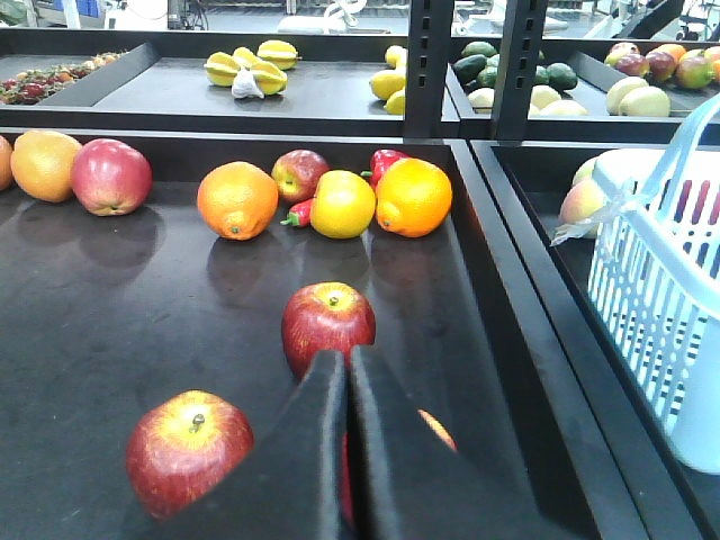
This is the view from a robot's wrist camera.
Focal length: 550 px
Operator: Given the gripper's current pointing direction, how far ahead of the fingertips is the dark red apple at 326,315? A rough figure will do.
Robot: 27 centimeters
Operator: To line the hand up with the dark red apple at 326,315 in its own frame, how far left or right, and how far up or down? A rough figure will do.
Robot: 1 centimeter left, 13 centimeters down
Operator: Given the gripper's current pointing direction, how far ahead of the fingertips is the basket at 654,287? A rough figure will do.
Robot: 27 centimeters
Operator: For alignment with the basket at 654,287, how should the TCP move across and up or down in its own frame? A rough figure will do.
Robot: 23 centimeters right and 11 centimeters down
